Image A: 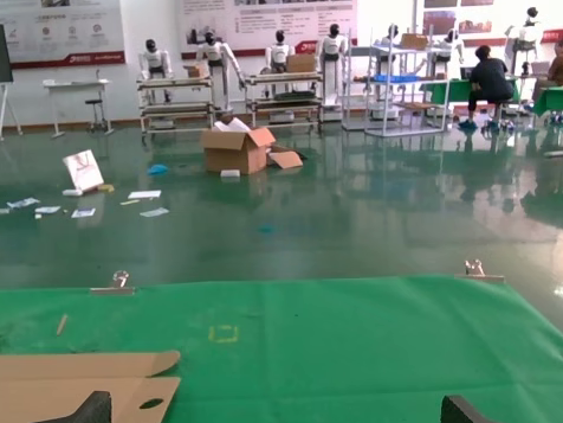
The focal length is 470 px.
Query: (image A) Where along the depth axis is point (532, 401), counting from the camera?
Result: 0.50 metres
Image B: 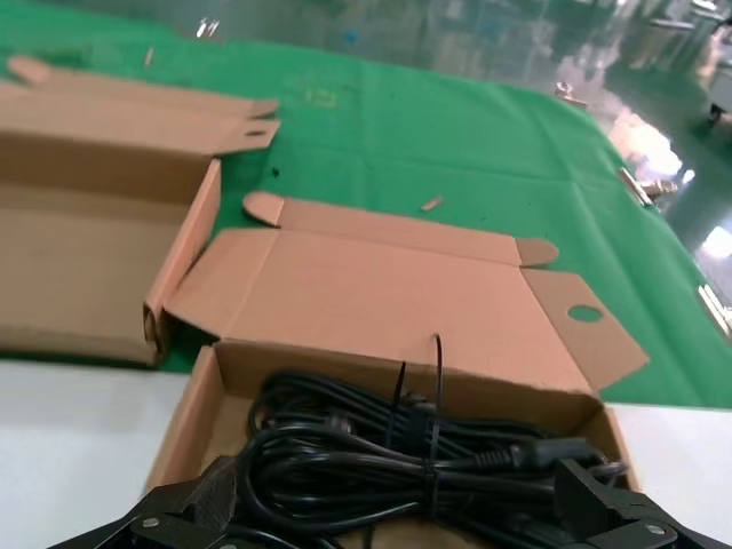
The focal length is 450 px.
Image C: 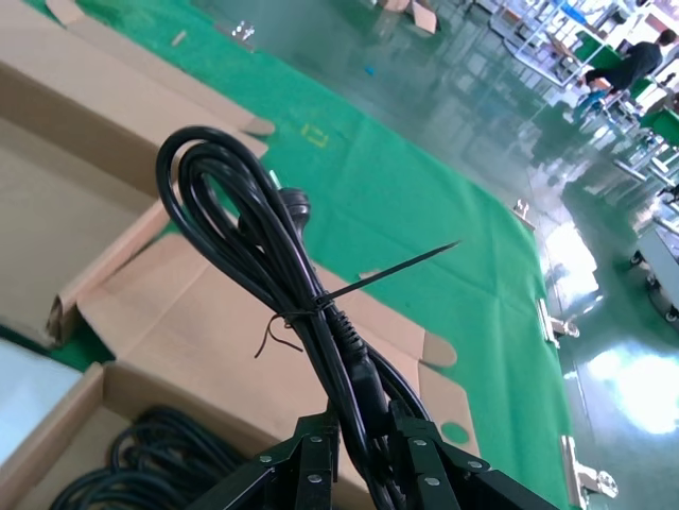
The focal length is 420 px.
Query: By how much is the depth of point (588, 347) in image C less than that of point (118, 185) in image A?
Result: 1.93 metres
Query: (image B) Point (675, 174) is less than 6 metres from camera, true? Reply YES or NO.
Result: YES
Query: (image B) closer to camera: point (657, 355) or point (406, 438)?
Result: point (406, 438)
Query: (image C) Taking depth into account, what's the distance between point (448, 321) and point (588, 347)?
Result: 2.26 metres
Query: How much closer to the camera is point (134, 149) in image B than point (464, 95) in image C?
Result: 3.38 metres
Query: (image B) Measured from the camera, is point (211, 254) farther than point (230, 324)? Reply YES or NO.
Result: YES
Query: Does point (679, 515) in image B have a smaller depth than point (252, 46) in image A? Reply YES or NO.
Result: YES
